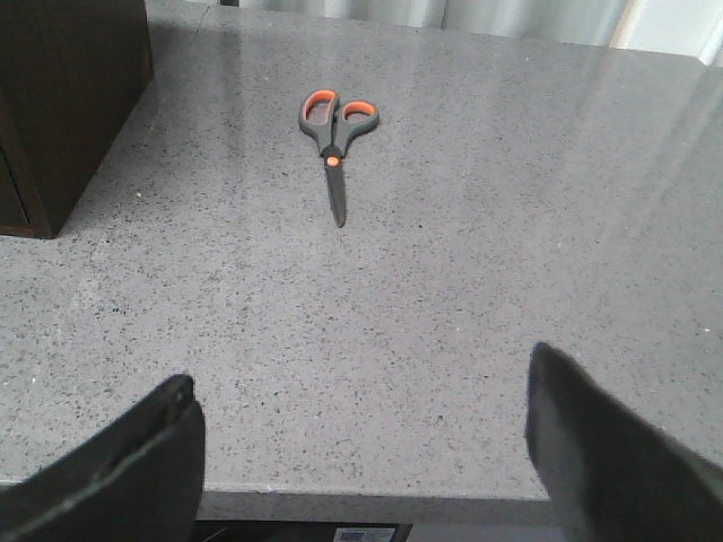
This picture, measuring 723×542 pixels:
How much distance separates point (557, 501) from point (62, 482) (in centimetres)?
8.2

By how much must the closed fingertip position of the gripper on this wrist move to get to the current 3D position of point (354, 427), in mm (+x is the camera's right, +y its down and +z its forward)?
(-5, 64, 197)

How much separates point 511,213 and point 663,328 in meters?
0.145

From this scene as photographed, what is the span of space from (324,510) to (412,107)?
423mm

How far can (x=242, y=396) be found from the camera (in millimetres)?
319

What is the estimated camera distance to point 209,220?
0.422 meters

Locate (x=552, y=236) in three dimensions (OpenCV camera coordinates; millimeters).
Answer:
(160, -17, 460)

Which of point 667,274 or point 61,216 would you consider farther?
point 667,274

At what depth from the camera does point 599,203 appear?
50.2 centimetres

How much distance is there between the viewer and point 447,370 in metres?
0.350

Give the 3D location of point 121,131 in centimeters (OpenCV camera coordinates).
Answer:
(-20.7, -11.0, 48.9)

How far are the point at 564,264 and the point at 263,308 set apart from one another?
23.5cm

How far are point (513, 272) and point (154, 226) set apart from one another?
27.0 centimetres

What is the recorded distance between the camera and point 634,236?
0.473 meters

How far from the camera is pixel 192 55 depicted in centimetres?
61.0

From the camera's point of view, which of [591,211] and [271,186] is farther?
[591,211]

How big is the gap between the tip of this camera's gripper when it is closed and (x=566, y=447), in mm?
38

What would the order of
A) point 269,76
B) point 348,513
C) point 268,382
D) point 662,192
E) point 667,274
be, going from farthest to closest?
1. point 269,76
2. point 662,192
3. point 667,274
4. point 268,382
5. point 348,513

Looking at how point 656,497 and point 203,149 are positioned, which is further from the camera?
point 203,149

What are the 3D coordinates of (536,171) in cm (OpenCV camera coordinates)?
(16.8, -8.2, 52.8)

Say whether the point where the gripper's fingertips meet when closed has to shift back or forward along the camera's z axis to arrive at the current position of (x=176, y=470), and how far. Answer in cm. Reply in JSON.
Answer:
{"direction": "back", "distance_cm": 1.8}

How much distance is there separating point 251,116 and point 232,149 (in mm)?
59

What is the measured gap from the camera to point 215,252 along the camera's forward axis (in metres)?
0.399

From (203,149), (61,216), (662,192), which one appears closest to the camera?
(61,216)

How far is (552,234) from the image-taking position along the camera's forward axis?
0.463m

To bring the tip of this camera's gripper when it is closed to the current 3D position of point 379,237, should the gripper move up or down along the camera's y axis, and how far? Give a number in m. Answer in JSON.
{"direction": "up", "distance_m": 0.048}

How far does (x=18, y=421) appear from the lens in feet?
0.963
